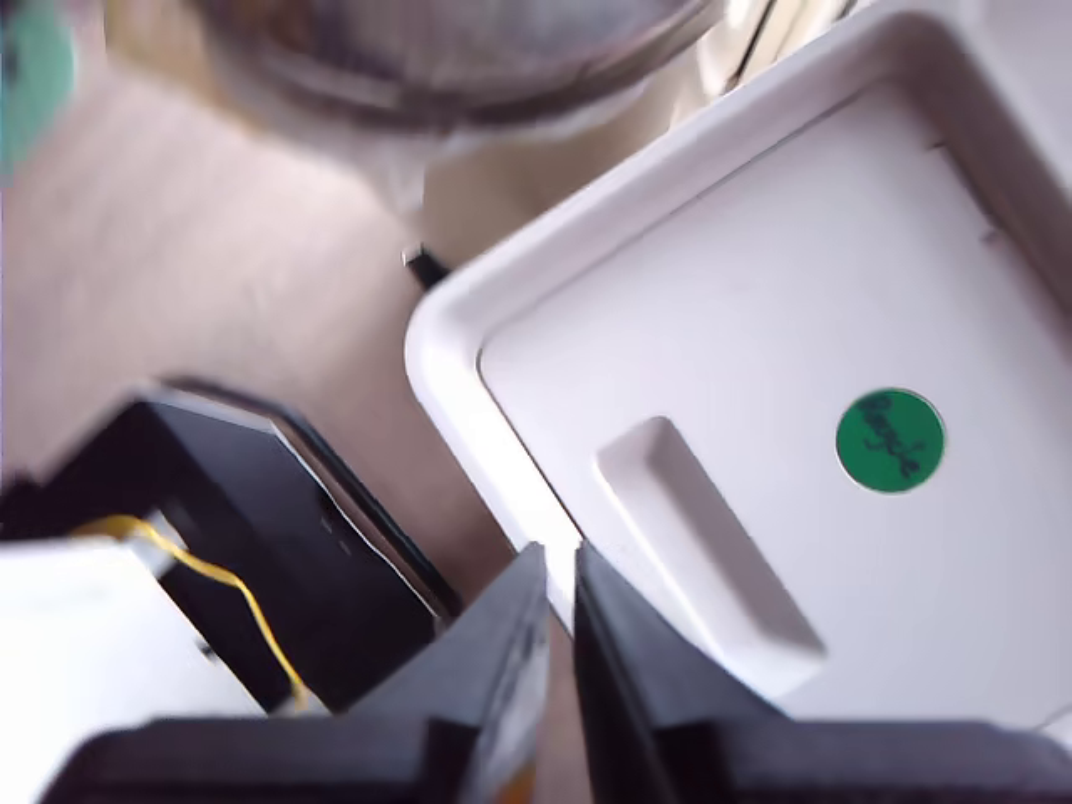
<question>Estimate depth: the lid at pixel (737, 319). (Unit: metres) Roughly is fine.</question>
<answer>0.26 m</answer>
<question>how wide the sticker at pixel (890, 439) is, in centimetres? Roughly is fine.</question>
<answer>4 cm</answer>
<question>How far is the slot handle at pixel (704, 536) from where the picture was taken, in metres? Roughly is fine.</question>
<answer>0.26 m</answer>
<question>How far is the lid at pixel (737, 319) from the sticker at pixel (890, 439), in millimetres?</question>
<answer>64 mm</answer>
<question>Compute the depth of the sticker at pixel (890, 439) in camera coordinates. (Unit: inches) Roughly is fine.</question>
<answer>10 in</answer>
